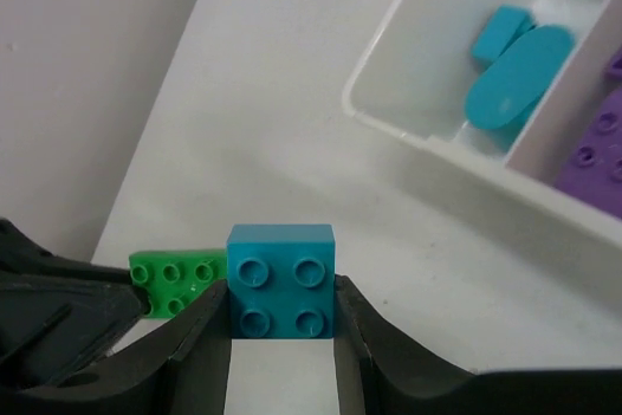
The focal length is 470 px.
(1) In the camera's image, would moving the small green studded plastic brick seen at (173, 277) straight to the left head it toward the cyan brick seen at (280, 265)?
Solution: no
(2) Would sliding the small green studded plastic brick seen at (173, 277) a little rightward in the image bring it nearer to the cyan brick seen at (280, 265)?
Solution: yes
